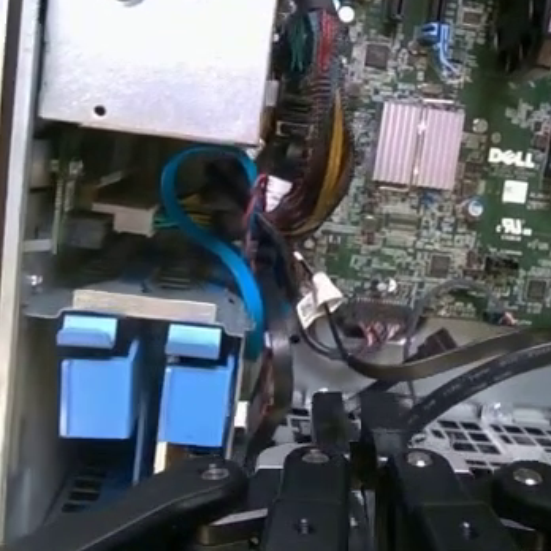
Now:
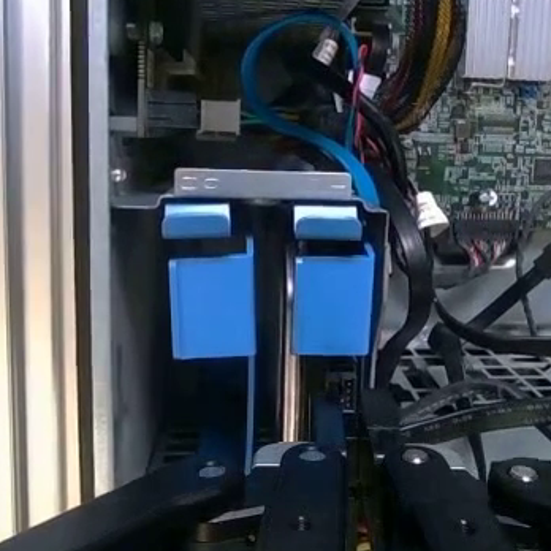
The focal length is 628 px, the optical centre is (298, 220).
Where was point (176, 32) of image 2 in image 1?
[100, 157]
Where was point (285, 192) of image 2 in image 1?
[163, 314]
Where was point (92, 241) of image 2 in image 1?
out of view
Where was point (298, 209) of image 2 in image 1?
[173, 327]
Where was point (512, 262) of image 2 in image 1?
[404, 341]
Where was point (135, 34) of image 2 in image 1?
[58, 168]
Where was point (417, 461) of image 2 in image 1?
on the gripper
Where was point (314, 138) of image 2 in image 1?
[214, 246]
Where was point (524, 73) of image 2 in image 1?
[427, 181]
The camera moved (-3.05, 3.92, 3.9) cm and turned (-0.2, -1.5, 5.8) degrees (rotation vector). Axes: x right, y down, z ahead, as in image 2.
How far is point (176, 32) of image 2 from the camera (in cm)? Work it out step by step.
Same point in image 1: (100, 157)
Lens distortion: small
Corrected for the turn = (100, 157) rotated by (0.2, 1.5, -5.8) degrees = (112, 175)
Parallax in y = 175 - 32 = 143 px
Pixels from centre = 175 - 220 = -45 px
Depth = (focal length × move down - pixels from centre × move ahead) / parallax = (628 × 3.92 - (-45) × 3.9) / 143 = (2461.76 - (-175.5)) / 143 = 2637.26 / 143 = 18.4 cm
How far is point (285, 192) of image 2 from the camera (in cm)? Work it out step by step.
Same point in image 1: (163, 314)
Lens distortion: small
Corrected for the turn = (163, 314) rotated by (0.2, 1.5, -5.8) degrees = (190, 324)
Parallax in y = 324 - 192 = 132 px
Pixels from centre = 324 - 220 = 104 px
Depth = (focal length × move down - pixels from centre × move ahead) / parallax = (628 × 3.92 - 104 × 3.9) / 132 = (2461.76 - 405.6) / 132 = 2056.16 / 132 = 15.6 cm
